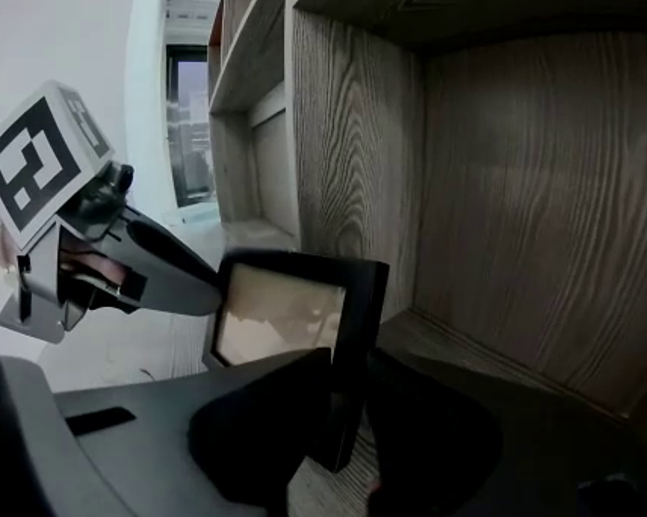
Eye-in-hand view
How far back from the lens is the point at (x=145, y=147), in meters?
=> 2.43
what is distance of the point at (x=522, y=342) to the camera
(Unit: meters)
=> 0.15
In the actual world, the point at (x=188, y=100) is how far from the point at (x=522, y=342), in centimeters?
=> 387
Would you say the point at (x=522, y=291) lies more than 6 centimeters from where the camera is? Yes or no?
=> yes
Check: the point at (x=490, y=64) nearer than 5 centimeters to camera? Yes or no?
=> no
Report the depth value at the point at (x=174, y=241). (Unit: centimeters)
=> 20
